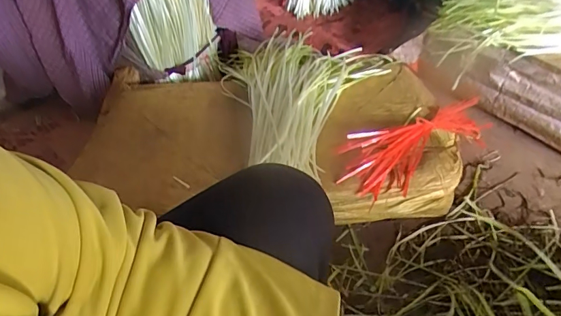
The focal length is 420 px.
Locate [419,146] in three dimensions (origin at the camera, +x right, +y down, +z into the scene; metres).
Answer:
(0.247, -0.020, 0.755)

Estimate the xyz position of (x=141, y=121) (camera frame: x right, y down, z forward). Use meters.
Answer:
(-0.283, -0.074, 0.861)

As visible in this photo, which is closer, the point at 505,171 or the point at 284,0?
the point at 505,171

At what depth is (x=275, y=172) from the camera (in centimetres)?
39.6

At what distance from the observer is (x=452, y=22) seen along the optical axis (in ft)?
3.197

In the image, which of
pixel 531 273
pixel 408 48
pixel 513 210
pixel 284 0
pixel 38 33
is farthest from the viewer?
pixel 284 0

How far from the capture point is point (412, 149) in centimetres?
74.7

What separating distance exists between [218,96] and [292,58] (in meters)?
0.180

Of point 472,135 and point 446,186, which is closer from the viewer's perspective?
point 446,186

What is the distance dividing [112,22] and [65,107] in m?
0.255

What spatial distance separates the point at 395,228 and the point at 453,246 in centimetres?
10.4

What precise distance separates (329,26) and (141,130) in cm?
71.0

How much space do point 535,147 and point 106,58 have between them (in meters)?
0.988

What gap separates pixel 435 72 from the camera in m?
1.017

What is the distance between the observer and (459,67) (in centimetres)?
94.3

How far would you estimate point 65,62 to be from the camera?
36.71 inches

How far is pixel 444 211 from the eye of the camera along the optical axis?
81.2cm

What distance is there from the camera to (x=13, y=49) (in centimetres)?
91.7

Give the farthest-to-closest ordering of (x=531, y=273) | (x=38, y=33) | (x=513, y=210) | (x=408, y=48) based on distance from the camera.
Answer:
(x=408, y=48) → (x=38, y=33) → (x=513, y=210) → (x=531, y=273)

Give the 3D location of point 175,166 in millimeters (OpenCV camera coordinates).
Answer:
(-187, 15, 756)

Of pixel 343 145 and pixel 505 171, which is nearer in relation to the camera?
pixel 343 145

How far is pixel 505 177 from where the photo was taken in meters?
0.873

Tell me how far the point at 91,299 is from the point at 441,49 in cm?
93.1
